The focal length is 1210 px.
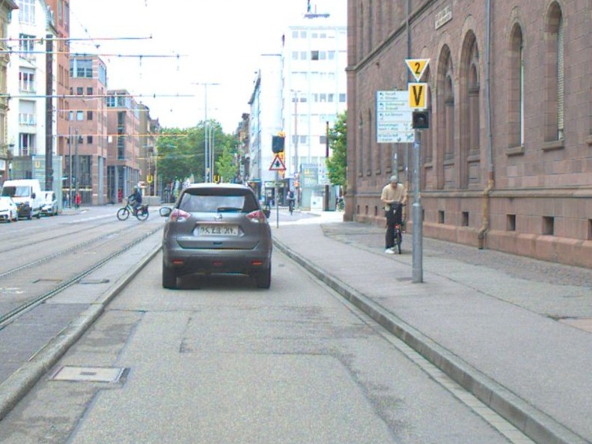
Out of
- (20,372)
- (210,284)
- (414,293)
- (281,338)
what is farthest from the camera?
(210,284)

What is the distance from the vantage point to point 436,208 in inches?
1490

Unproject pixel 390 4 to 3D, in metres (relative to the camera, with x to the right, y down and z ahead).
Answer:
(3.83, -8.41, 49.24)

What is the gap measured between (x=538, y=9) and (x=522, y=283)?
9308 millimetres

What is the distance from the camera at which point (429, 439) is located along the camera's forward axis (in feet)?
25.7

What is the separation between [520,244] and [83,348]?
16838 mm

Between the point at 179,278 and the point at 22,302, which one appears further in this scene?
the point at 179,278

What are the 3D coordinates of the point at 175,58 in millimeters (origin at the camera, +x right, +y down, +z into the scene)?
(-5453, -7080, 54404)

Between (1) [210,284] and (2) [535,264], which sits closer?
(1) [210,284]

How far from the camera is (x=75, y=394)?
942cm

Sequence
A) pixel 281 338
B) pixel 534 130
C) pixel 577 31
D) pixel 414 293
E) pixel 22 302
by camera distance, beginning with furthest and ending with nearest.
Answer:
pixel 534 130 → pixel 577 31 → pixel 414 293 → pixel 22 302 → pixel 281 338

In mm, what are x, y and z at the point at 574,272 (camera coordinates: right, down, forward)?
(4803, 817, 21203)

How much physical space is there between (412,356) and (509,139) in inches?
699

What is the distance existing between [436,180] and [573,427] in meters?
31.0

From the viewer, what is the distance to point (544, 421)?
796 centimetres

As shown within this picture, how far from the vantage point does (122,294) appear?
18474mm

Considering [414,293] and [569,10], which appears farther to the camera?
[569,10]

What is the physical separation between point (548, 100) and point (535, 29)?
1677mm

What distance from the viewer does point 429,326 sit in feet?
44.5

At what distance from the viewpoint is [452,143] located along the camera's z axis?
3813 centimetres

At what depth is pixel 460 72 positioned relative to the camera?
114ft

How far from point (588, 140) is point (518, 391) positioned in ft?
47.2

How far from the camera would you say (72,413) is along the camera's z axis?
28.0 feet
